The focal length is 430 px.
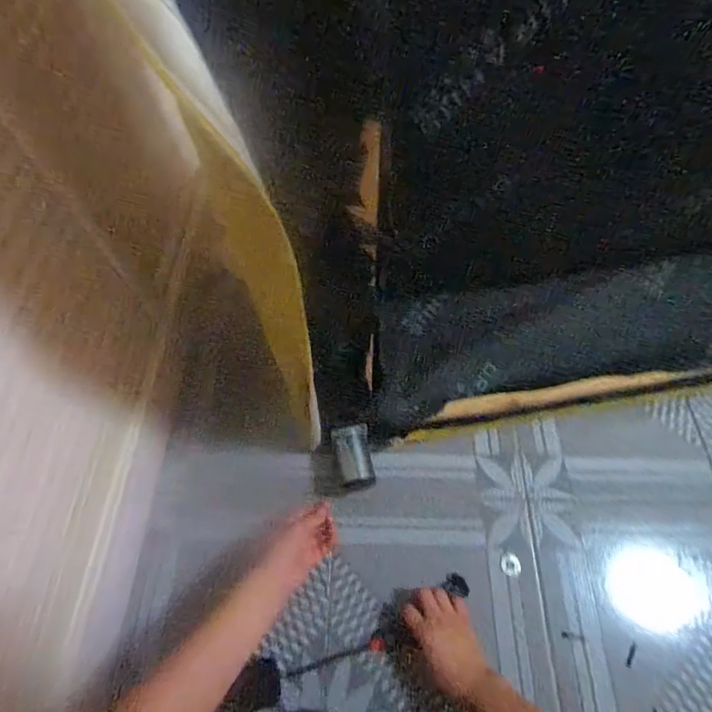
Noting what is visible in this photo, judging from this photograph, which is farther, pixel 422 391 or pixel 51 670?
pixel 422 391

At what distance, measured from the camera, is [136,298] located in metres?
0.660

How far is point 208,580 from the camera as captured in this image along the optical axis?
63.6 centimetres

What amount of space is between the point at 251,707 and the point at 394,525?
0.939ft

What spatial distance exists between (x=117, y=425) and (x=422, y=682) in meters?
0.534

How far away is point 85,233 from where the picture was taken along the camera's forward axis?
1.789 feet

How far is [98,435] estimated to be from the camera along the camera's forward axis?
0.573 metres

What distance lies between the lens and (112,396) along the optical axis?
0.602m

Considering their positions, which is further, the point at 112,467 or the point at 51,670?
the point at 112,467

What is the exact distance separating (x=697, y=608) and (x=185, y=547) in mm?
746

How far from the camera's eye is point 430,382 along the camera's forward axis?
2.263ft

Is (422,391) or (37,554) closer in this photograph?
(37,554)

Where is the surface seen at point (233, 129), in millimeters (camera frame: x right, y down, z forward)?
(-67, -124, 237)

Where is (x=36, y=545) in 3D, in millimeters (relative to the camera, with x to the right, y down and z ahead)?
(-348, 207, 471)

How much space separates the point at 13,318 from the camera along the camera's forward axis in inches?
17.40

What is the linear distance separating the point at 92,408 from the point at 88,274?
0.172 meters

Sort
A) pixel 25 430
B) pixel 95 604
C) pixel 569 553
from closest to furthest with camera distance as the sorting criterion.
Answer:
pixel 25 430 → pixel 95 604 → pixel 569 553

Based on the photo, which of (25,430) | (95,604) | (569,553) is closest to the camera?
(25,430)

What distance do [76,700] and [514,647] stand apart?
0.544 m

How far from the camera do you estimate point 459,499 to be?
0.669 m

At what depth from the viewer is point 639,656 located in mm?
579

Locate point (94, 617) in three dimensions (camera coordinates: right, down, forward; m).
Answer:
(-0.332, 0.332, 0.550)

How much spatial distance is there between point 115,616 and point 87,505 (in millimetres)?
162
